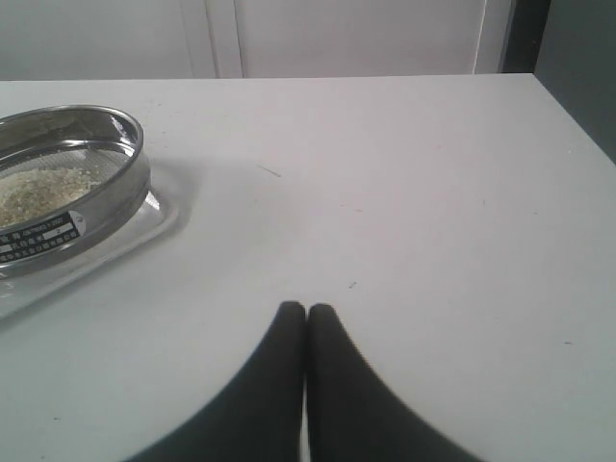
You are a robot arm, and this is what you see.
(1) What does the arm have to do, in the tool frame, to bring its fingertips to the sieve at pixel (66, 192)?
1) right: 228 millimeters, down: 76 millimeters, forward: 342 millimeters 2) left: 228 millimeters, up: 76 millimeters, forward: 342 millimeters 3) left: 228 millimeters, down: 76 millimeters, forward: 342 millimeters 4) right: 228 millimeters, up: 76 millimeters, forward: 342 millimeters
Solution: 3) left: 228 millimeters, down: 76 millimeters, forward: 342 millimeters
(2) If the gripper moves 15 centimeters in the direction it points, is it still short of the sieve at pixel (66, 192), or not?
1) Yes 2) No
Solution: 1) Yes
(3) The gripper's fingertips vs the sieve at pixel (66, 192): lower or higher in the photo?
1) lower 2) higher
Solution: 1) lower
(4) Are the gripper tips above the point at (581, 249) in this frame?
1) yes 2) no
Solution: 2) no
